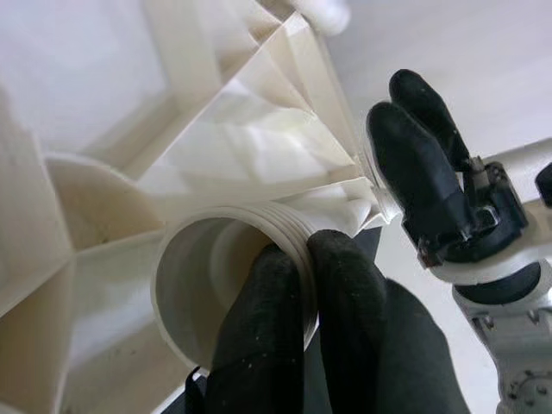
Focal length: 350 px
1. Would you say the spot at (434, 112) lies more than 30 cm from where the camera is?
No.
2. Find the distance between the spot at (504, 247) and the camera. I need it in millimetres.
Approx. 183 mm.
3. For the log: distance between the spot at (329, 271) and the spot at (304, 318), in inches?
Approx. 0.5 in.
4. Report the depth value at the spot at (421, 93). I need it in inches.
Approx. 8.4 in.
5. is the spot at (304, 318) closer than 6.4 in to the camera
Yes.
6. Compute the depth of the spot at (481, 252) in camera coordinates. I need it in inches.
Approx. 7.2 in.
